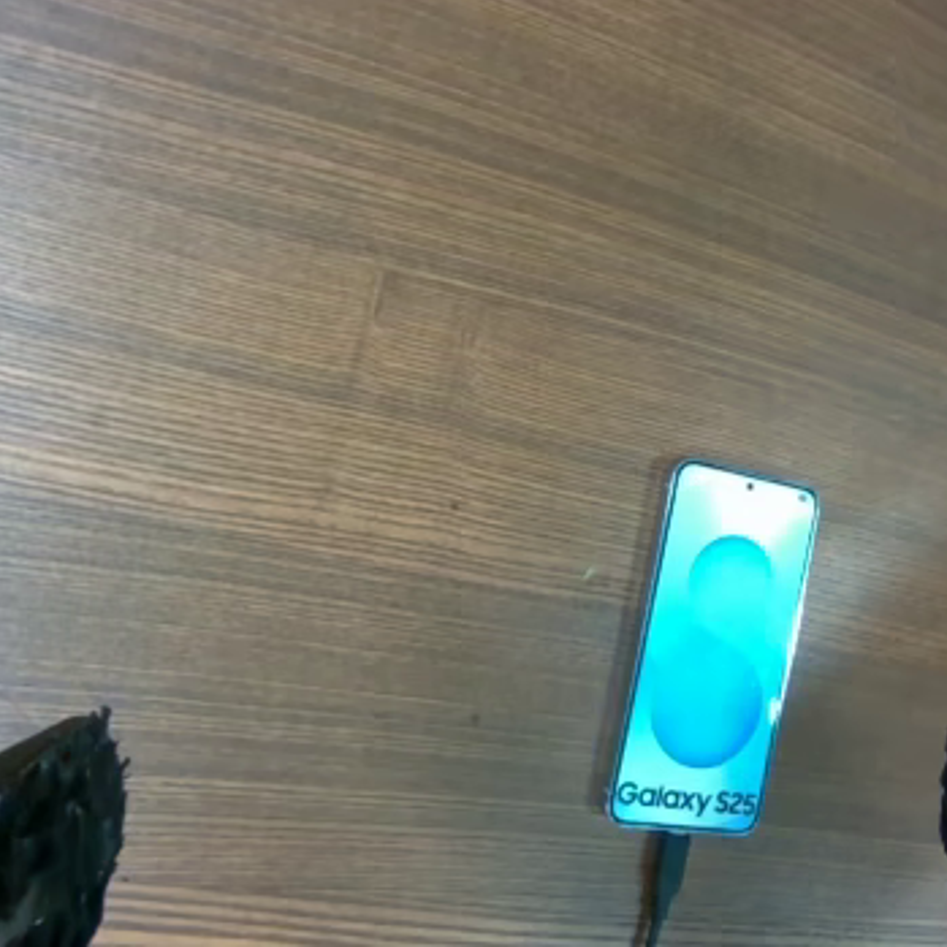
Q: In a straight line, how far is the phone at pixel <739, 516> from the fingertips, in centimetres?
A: 28 cm
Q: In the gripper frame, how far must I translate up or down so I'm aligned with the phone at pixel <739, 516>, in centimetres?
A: 11 cm down
